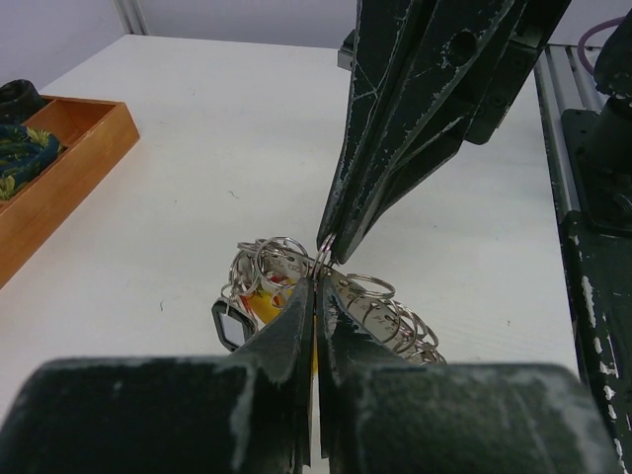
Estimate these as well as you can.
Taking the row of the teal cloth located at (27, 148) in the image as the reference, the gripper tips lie below it.
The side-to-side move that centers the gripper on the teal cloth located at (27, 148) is 29.0 centimeters to the left.
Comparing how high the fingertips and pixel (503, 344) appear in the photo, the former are higher.
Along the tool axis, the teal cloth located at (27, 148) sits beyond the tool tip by 23.1 centimeters.
